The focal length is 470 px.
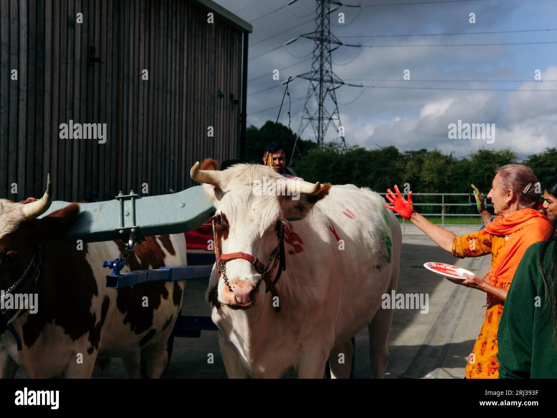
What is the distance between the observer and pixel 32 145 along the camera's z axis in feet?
21.0

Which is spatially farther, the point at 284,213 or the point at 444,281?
the point at 444,281

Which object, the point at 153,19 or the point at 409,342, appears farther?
the point at 153,19

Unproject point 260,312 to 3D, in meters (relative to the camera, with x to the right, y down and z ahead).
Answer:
(-0.11, 0.62, 2.81)

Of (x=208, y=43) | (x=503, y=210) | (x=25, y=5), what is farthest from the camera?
(x=208, y=43)

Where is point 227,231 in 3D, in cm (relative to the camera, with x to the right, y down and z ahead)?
(-29, 13, 259)

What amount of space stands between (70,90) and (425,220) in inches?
229

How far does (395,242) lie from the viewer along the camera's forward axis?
5240 millimetres

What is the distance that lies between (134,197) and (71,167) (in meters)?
4.96

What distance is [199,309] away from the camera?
7.74 meters

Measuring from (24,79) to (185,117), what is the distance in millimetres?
3933

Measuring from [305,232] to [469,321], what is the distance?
5.54 metres

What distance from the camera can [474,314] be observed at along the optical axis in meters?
8.16

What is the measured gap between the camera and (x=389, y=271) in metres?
4.57

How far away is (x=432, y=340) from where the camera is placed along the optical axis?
6.71 meters

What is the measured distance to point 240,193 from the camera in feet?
8.46

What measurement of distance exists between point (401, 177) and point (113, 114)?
91.6 ft

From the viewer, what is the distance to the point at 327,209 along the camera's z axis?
4.12 m

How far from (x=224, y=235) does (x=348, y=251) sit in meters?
1.43

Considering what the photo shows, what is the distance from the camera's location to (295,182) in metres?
2.73

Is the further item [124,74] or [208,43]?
[208,43]

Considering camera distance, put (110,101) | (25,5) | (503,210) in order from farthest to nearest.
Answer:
1. (110,101)
2. (25,5)
3. (503,210)

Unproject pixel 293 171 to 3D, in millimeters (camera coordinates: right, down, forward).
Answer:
(183, -460, 5766)
